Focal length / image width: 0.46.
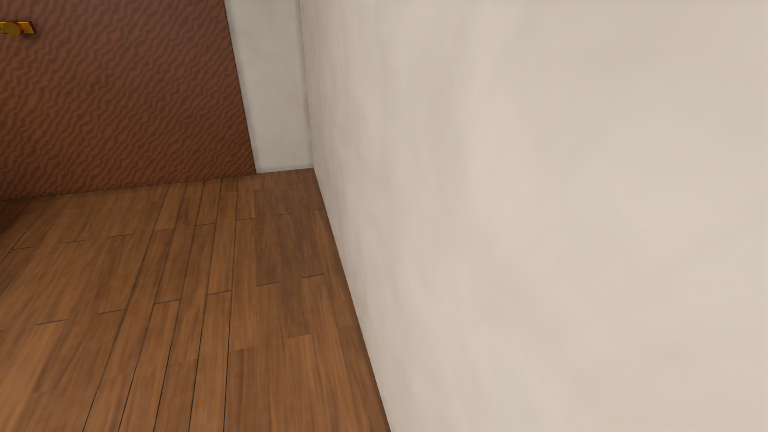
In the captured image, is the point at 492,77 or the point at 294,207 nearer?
the point at 492,77

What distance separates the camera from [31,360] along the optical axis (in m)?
1.516

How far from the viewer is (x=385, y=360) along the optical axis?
4.138ft

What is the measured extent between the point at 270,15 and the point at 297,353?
2.037 metres

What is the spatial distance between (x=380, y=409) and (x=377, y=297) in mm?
498

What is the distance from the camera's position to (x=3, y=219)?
2.276m

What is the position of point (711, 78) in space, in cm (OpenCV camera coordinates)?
(19.8, -8.3, 21.9)

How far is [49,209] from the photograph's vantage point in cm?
238.0

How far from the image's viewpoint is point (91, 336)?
1.620 meters

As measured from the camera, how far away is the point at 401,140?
78.1 cm

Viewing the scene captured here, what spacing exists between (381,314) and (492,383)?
0.710 m

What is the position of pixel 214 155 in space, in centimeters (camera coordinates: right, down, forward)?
(-125.0, -44.6, 266.8)

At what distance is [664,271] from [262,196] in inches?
101.74

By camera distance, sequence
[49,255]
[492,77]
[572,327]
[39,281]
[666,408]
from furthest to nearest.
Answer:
[49,255], [39,281], [492,77], [572,327], [666,408]

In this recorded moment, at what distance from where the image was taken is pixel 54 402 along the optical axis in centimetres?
138.1

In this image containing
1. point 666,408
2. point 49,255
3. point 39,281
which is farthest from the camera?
point 49,255

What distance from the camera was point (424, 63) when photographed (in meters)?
0.614

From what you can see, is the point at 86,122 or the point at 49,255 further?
the point at 86,122

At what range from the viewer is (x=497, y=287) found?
0.487 m

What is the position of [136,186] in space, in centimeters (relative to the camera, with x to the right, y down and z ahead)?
(-180.3, -21.5, 263.4)

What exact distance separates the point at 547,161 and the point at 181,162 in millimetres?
2814

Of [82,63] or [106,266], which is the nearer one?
[106,266]

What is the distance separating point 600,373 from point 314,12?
1.896m
